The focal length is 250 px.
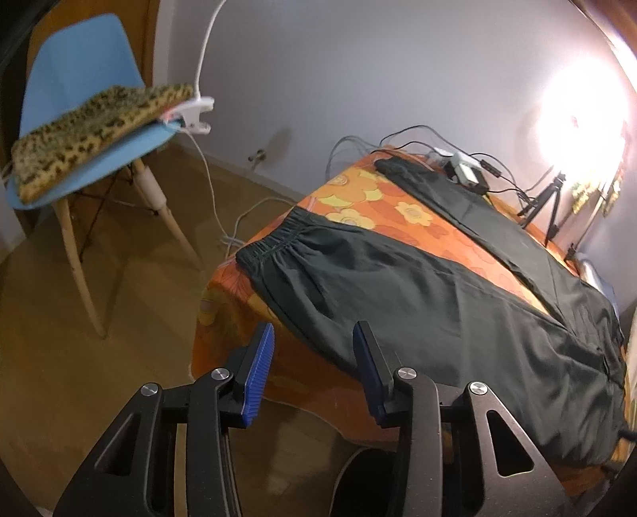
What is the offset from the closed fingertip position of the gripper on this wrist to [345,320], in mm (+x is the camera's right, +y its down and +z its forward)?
(25, 11, 59)

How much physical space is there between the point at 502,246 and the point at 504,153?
1.147ft

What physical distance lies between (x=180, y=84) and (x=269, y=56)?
512mm

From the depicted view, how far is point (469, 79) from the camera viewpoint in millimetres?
399

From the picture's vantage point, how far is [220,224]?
2.636 feet

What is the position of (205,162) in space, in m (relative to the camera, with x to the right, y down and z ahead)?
(-0.535, -0.496, 1.048)

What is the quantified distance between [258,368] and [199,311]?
8.18 inches

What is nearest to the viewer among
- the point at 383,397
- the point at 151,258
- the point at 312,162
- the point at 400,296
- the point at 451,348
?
the point at 383,397

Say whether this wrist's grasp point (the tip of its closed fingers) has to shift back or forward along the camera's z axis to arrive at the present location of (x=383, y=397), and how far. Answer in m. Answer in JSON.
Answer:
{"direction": "back", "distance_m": 0.064}

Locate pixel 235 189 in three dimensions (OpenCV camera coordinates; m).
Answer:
(-0.326, -0.304, 0.950)

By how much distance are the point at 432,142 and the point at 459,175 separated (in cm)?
15.4

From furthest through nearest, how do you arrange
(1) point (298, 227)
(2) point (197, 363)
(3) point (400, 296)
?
(2) point (197, 363)
(1) point (298, 227)
(3) point (400, 296)

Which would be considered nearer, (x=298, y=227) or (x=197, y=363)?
(x=298, y=227)

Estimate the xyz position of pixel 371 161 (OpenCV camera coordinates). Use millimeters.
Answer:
(125, -219, 489)

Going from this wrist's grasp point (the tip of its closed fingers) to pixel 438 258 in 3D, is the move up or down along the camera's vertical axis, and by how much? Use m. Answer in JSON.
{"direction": "up", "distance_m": 0.039}

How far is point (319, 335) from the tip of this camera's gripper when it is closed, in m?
0.051

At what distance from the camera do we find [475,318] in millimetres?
212

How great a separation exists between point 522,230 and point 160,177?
1.390 m

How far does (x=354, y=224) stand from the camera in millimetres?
308

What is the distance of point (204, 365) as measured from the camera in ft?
1.092

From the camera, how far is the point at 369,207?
34.3cm

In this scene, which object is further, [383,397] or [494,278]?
[494,278]

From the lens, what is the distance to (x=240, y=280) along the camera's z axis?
0.719ft

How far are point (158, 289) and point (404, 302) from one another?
2.095 ft

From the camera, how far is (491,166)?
0.491 meters

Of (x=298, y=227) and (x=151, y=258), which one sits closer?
(x=298, y=227)

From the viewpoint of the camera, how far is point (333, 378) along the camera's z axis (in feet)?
0.681
